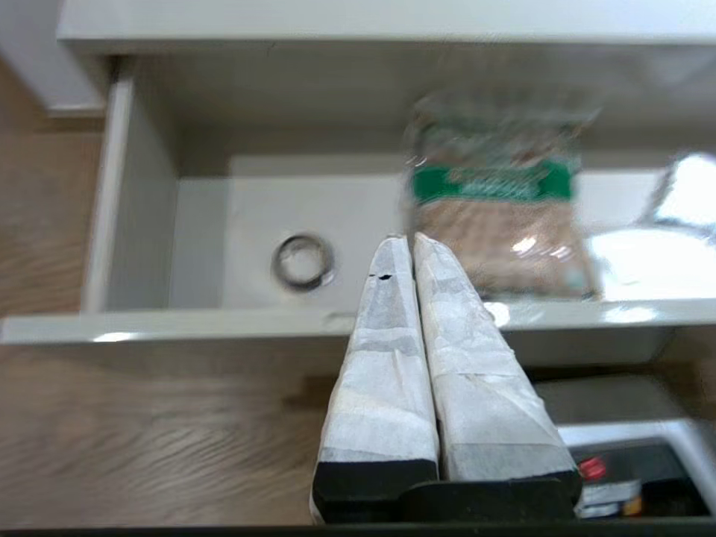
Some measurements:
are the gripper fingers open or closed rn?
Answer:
closed, or very nearly
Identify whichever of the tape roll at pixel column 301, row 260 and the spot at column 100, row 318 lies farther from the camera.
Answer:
The tape roll at pixel column 301, row 260.
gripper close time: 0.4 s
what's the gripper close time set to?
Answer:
0.4 s
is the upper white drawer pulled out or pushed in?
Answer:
It's pulled out, so you can see inside.
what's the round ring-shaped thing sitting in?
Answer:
the white drawer
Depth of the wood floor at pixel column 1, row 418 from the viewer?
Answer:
Approximately 34.3 in.
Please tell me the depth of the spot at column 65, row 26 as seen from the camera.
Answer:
Approximately 15.9 in.
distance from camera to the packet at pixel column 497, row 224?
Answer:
Approximately 20.8 in.
